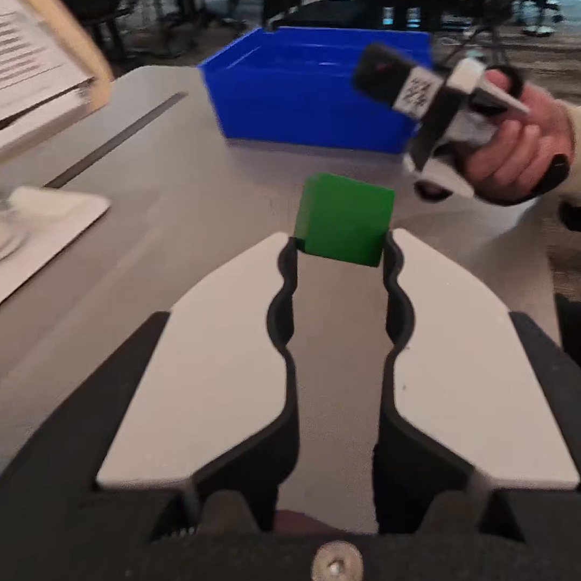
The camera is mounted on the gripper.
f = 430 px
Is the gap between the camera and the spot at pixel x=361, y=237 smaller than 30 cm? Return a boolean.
true
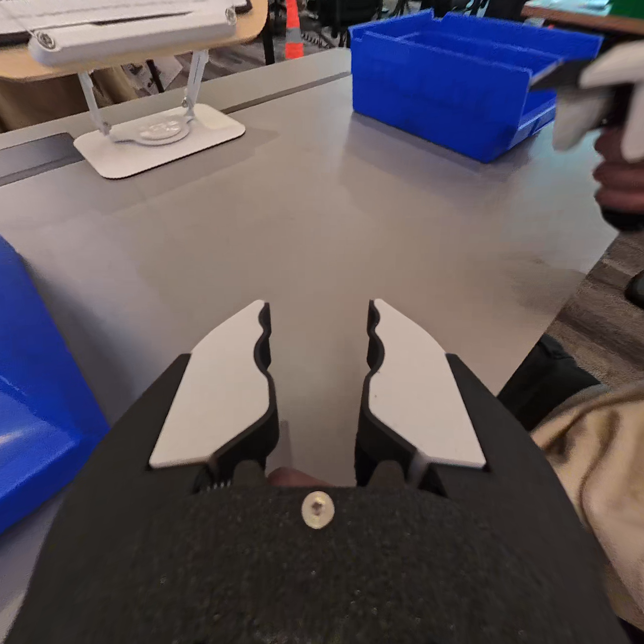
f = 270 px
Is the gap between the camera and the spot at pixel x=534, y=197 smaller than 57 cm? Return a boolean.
true
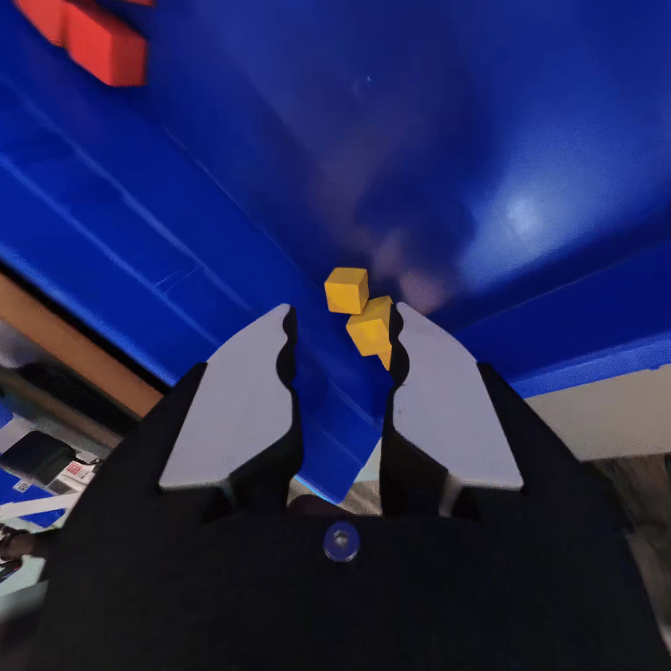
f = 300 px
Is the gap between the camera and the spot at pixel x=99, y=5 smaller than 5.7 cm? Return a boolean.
false
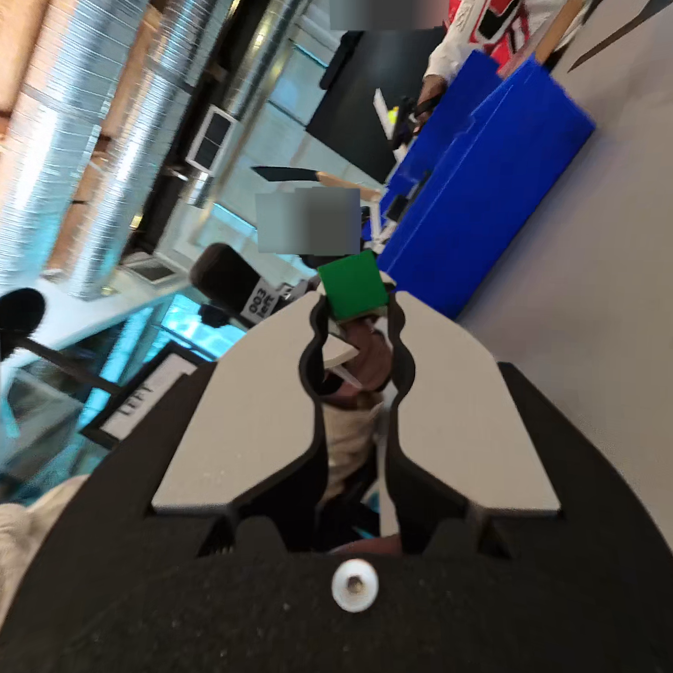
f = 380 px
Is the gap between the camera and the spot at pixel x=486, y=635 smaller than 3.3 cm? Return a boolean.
false
